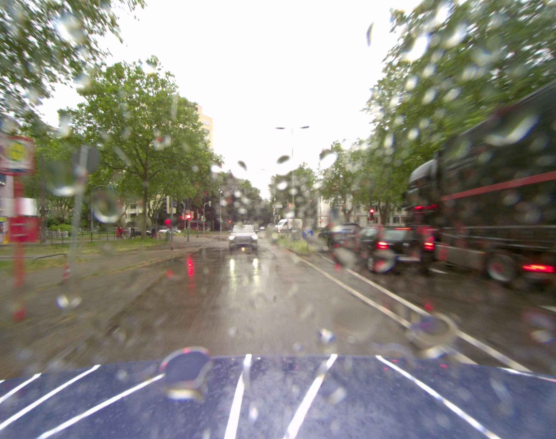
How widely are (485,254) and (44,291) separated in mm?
11269

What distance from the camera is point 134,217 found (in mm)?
66682

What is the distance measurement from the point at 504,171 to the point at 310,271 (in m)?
5.42

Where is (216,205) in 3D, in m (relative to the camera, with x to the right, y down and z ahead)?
(-16.39, -3.67, 64.30)

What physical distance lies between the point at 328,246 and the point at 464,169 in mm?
7776

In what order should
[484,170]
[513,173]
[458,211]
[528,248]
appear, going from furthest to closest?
1. [458,211]
2. [484,170]
3. [513,173]
4. [528,248]

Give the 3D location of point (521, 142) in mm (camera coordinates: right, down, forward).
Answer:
(4897, -1558, 5885)

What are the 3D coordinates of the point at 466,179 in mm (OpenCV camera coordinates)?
(5003, -1062, 7563)

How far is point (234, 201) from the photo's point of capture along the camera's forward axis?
69.0 m

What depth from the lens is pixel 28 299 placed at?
211 inches

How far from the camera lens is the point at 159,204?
53835 millimetres

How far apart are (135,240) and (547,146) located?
24627mm

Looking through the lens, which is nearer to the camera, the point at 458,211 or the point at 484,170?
the point at 484,170

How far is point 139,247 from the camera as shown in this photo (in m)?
17.8

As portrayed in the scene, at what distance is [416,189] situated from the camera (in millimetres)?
10572

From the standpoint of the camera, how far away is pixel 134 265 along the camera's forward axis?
32.8 ft

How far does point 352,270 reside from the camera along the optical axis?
8688mm

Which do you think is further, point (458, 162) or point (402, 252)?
point (458, 162)

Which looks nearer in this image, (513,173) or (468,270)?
(513,173)

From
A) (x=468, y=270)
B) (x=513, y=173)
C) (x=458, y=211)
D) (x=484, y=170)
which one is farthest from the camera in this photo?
(x=458, y=211)

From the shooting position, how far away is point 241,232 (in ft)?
50.7

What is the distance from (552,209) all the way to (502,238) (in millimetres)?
1224

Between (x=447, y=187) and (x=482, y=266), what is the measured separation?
264 centimetres
